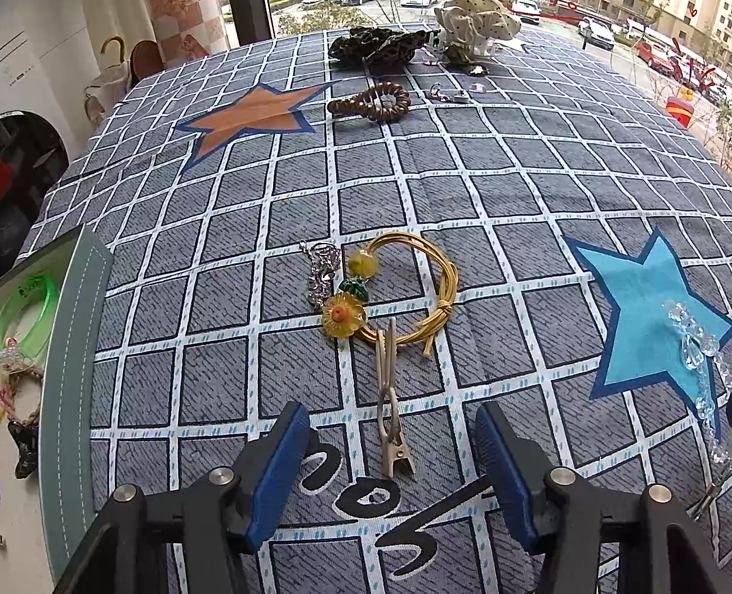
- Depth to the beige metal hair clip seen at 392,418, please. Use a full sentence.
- By my estimate, the beige metal hair clip seen at 392,418 is 11.9 centimetres from the camera.
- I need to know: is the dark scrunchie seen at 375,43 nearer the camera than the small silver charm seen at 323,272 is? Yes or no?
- No.
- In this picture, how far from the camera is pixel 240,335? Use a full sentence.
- In camera coordinates, pixel 240,335 has a depth of 14.7 centimetres.
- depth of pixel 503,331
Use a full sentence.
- Measured from the camera, pixel 503,331 is 13.7 centimetres away.
